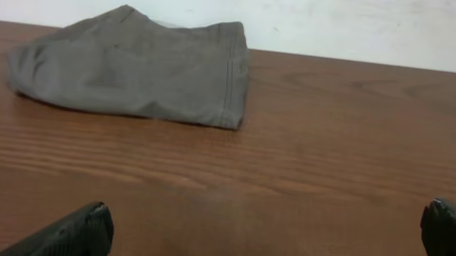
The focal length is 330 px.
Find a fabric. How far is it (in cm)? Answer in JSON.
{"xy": [120, 65], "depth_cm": 43.1}
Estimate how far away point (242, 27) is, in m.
0.532
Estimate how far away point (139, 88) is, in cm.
40.7
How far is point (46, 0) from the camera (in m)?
0.562
